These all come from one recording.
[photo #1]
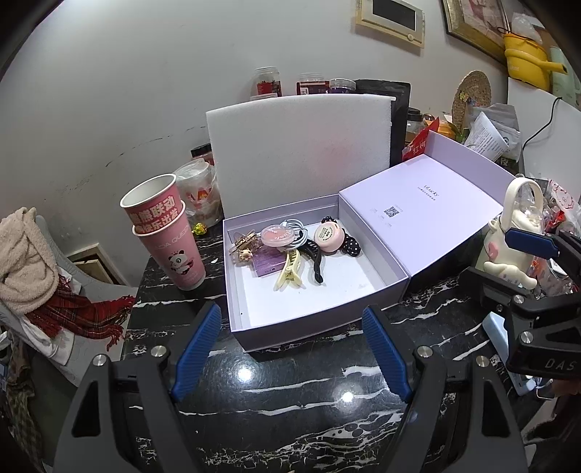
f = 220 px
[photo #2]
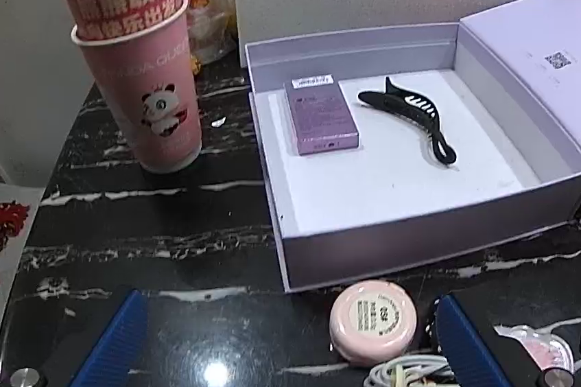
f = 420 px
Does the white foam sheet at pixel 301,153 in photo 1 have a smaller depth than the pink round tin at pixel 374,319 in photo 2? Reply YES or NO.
NO

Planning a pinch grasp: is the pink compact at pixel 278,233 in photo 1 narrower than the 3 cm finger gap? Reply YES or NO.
NO

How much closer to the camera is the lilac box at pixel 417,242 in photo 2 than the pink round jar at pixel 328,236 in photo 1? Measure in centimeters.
10.6 cm

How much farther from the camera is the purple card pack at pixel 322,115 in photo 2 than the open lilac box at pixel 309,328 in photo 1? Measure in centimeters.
9.8 cm

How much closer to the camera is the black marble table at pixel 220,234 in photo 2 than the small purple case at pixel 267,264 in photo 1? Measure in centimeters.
4.7 cm

